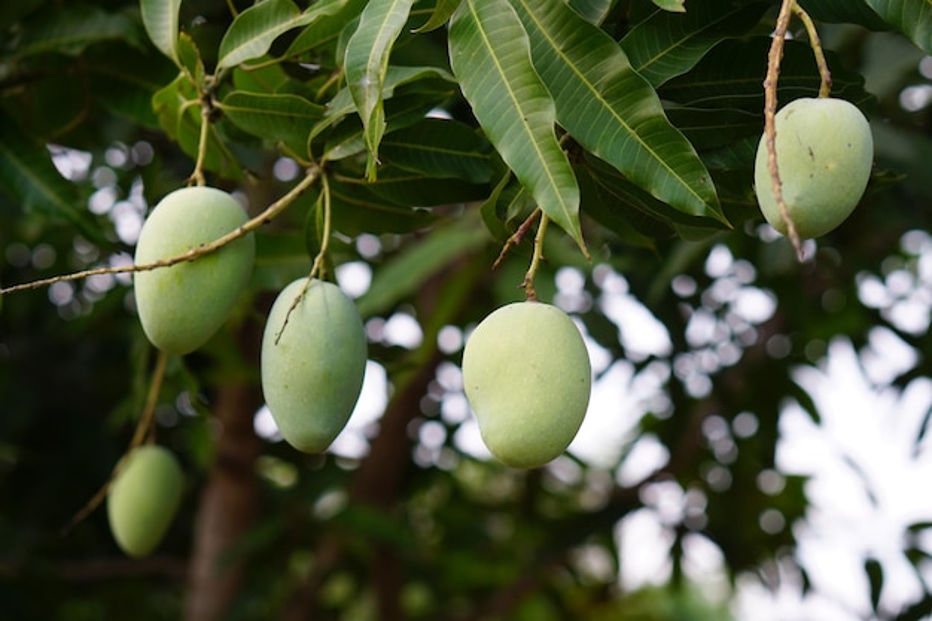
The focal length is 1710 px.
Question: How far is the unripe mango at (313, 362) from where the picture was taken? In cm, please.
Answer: 104.1

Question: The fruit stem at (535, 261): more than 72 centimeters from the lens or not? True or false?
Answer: true

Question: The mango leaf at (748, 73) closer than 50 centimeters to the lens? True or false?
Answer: false

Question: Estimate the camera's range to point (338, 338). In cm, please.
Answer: 104.6

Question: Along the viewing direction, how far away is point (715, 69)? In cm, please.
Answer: 108.3

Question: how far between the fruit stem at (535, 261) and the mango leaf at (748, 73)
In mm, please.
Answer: 200

